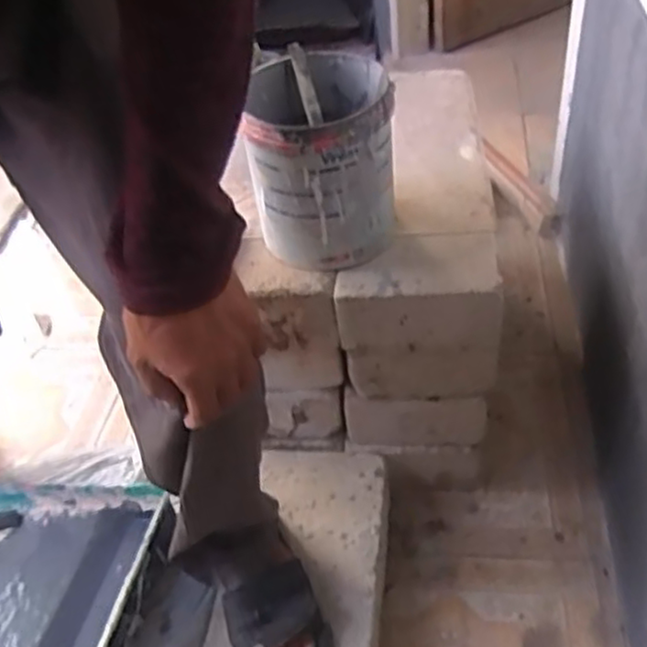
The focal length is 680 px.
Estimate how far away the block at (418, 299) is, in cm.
89.8
